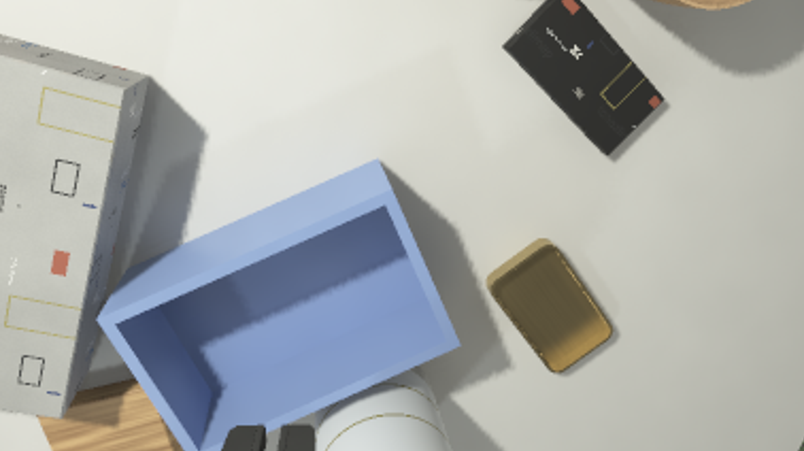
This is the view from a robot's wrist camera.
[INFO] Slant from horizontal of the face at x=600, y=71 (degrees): 0°
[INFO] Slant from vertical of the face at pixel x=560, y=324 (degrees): 90°
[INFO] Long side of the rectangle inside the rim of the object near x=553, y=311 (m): 0.07 m
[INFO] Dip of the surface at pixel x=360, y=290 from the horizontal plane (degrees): 0°
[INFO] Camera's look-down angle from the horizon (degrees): 69°
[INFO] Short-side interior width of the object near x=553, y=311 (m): 0.04 m
